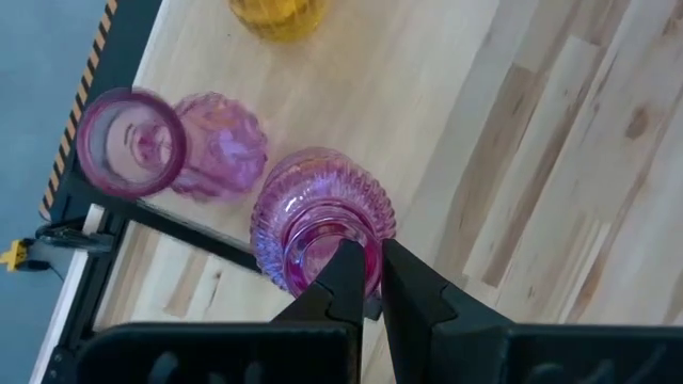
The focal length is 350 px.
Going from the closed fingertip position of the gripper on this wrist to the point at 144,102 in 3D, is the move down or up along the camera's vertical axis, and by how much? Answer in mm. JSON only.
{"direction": "up", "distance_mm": 50}

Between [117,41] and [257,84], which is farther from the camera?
[117,41]

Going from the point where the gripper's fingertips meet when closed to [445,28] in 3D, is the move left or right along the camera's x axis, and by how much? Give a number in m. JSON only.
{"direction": "right", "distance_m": 0.055}

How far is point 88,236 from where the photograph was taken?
360 mm

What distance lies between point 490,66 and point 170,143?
0.350 m

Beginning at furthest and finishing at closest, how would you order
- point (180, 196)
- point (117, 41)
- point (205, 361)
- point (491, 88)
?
point (117, 41) → point (491, 88) → point (180, 196) → point (205, 361)

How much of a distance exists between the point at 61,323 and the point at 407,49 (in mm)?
443

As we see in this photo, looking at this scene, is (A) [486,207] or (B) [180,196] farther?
(A) [486,207]

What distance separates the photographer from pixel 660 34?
36.3 cm

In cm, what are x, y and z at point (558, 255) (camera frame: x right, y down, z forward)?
(24.0, 6.8, 38.3)

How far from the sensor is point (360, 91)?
223mm

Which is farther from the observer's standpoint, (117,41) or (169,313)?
(117,41)

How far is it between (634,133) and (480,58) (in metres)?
0.189

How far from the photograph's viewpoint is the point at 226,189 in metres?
0.177

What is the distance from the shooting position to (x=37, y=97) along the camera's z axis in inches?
46.85

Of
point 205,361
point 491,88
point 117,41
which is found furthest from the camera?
point 117,41

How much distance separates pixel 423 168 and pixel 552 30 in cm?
26.7

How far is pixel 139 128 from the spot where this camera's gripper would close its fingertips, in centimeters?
9.5

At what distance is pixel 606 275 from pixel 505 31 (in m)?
0.293

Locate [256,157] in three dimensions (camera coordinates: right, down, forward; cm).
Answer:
(-4.7, -2.0, 18.8)

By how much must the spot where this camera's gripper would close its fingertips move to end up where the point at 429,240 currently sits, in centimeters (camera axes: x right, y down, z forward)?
(8.4, 3.1, 27.1)

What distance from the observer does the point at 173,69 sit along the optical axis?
223 mm

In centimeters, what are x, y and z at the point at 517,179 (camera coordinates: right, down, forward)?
(18.9, -1.6, 37.6)

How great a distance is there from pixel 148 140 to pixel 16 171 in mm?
1541

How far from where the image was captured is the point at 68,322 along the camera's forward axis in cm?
37.0

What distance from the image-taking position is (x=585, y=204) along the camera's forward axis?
37.8 cm

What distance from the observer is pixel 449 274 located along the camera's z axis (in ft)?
1.259
